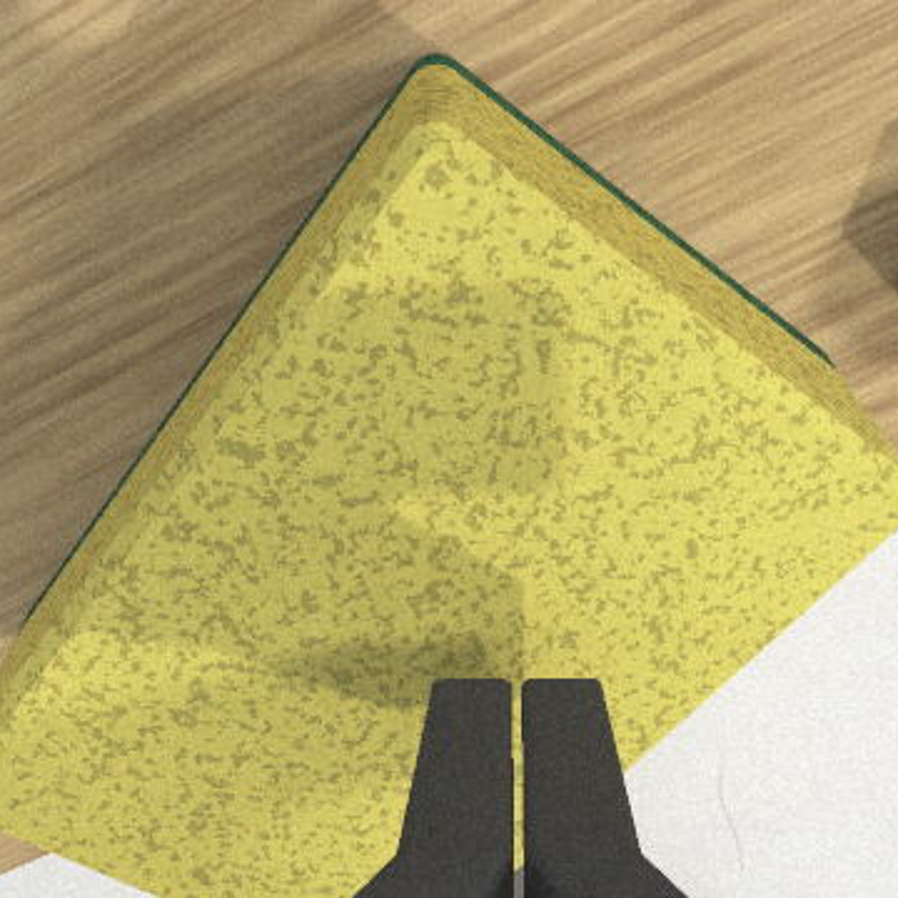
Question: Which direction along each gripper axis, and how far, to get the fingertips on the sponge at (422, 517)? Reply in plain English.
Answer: Go 11 millimeters left, 23 millimeters up and 11 millimeters forward.

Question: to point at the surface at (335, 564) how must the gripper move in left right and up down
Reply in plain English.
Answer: You'd go 21 millimeters left and 17 millimeters up.

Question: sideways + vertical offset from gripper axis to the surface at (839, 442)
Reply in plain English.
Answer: Slide 35 millimeters right and 31 millimeters up.

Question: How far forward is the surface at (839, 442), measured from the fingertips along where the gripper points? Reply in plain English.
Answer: Estimated 13 millimeters.

